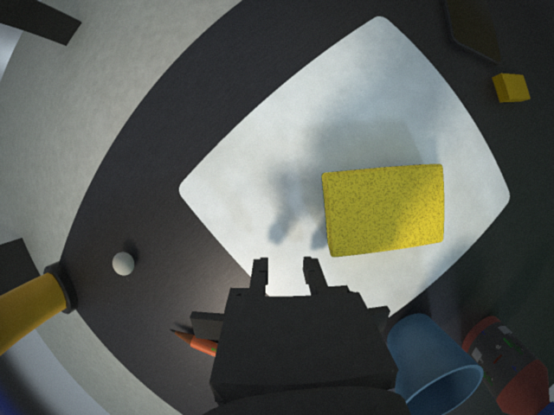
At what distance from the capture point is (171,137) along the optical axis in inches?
7.70

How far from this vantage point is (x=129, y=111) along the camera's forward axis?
1.051 metres

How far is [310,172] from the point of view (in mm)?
183

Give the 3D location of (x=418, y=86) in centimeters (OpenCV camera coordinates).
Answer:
(12.3, -10.6, 15.7)

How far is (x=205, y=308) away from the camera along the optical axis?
0.220 metres

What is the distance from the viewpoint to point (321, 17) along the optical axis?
15.9cm

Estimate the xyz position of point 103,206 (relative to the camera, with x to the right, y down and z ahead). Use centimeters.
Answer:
(-20.4, -0.2, 22.1)

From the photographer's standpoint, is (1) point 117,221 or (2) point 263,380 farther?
(1) point 117,221

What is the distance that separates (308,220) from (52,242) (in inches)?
91.60

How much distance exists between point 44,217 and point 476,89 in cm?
255.0

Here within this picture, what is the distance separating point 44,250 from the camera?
1393mm

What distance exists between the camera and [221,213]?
198 mm

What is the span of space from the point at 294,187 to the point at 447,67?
19.2 cm

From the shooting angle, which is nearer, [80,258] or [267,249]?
[267,249]

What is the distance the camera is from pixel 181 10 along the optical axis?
91.7cm

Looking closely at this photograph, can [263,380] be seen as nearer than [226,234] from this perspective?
Yes

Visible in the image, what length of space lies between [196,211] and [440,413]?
296 mm
